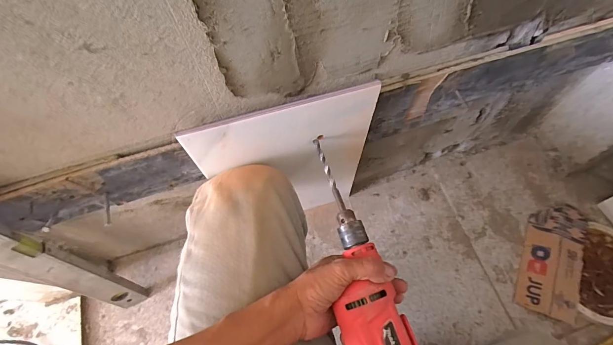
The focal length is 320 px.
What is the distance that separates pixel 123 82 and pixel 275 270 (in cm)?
25.6

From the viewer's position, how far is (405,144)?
0.631 m

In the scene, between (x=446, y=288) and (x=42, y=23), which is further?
(x=446, y=288)

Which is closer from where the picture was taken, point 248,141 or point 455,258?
point 248,141

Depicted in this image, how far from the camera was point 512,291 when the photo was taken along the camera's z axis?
65.7cm

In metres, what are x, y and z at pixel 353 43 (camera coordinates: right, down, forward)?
(0.052, -0.143, 0.361)

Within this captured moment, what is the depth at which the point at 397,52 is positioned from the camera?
39.3 cm

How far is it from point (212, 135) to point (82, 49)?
0.143 m

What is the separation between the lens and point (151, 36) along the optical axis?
277 millimetres

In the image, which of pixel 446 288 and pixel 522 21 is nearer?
pixel 522 21

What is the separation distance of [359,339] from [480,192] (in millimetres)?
541

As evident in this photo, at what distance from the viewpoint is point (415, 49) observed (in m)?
0.400

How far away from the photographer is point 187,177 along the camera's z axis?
18.31 inches

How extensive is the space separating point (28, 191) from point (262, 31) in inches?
13.03

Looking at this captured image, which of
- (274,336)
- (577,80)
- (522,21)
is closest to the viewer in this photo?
(274,336)

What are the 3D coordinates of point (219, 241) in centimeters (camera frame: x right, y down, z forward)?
(-10.3, 8.2, 38.4)

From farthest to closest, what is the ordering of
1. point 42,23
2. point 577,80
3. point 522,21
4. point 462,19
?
point 577,80
point 522,21
point 462,19
point 42,23

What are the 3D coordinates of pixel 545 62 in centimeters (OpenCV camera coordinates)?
(35.8, -16.6, 48.8)

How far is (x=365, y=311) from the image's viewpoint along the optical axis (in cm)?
35.0

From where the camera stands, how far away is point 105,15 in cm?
25.1

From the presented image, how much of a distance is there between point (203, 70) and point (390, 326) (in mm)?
331

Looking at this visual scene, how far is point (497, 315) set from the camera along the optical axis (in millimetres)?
640

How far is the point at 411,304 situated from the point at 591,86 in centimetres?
54.5
